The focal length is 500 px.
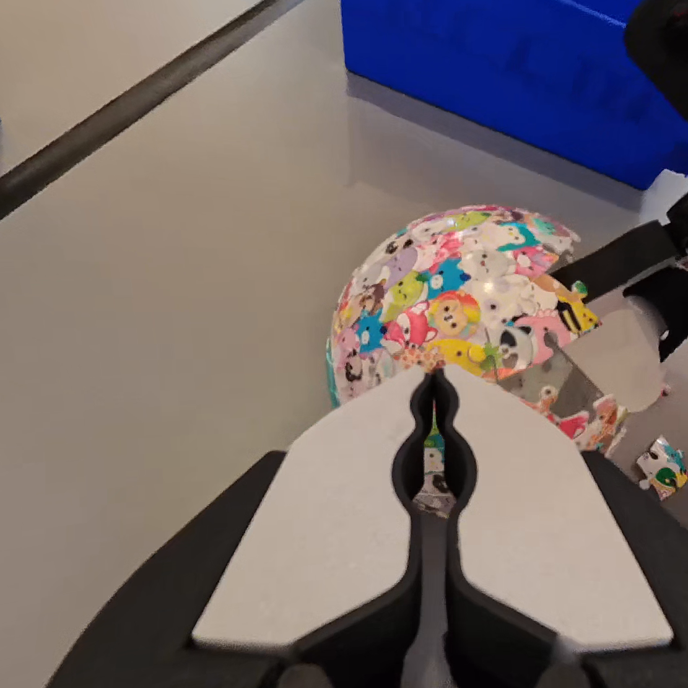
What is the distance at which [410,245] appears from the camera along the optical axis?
178 millimetres

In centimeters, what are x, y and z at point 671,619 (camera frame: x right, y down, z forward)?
(4.3, 3.6, 5.4)

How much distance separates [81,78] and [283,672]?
17.31 inches

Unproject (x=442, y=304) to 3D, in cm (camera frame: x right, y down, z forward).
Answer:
(3.2, -1.1, 15.5)

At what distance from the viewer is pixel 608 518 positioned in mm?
71

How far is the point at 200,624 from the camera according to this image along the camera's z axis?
65 mm

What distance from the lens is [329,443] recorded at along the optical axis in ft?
0.320

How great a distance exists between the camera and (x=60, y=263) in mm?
318

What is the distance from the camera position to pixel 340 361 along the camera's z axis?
18.1cm

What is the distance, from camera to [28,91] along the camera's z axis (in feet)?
1.297

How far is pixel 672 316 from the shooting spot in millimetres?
172

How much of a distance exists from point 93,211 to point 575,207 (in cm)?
32.3

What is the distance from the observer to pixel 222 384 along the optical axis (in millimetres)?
279

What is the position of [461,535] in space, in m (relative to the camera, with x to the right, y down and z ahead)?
(0.018, 0.030, 0.072)
